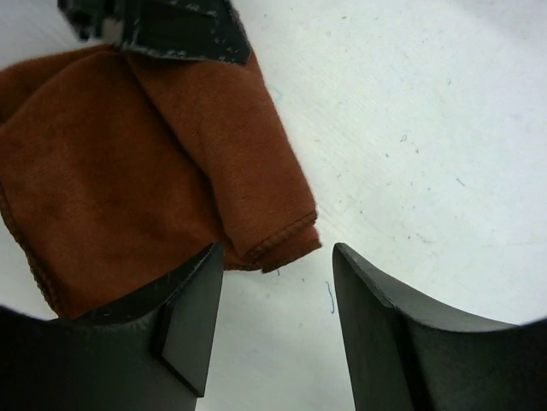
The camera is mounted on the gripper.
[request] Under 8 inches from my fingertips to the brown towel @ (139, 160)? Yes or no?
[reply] Yes.
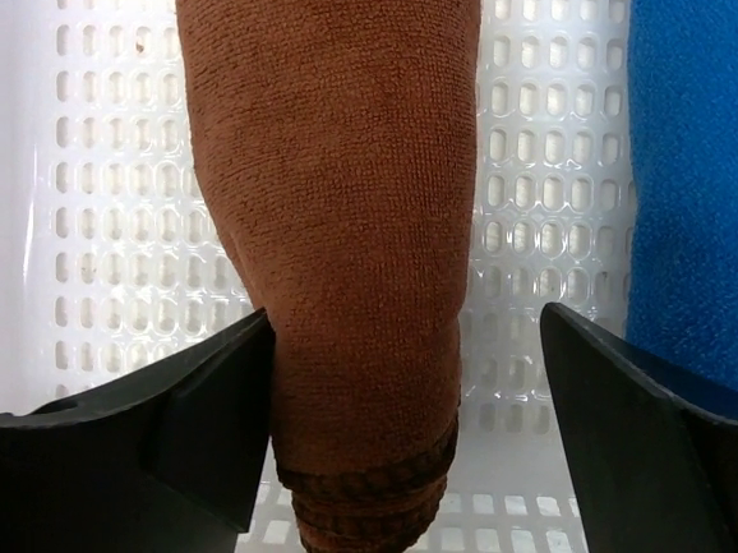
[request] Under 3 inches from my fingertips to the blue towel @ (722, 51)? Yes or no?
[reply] No.
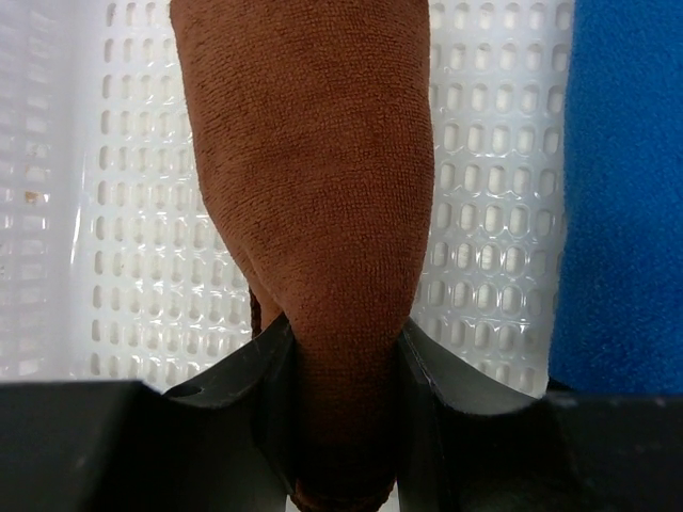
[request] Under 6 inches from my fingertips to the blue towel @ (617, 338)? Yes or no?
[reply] Yes.
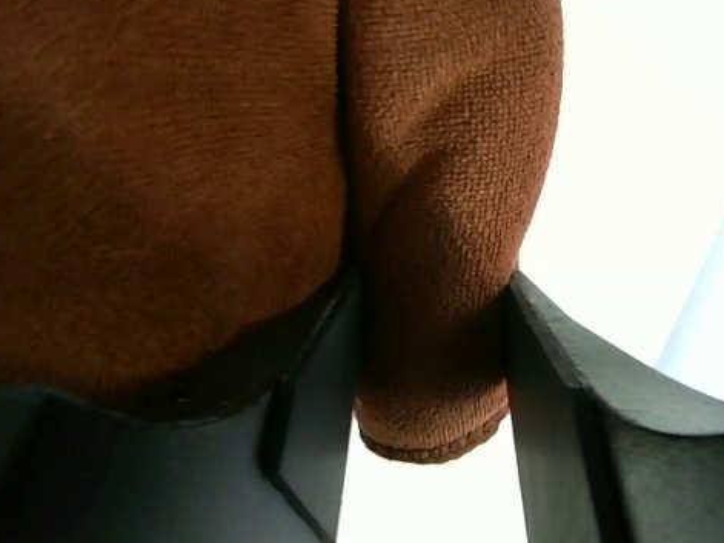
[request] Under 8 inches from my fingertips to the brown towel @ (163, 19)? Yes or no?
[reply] Yes.
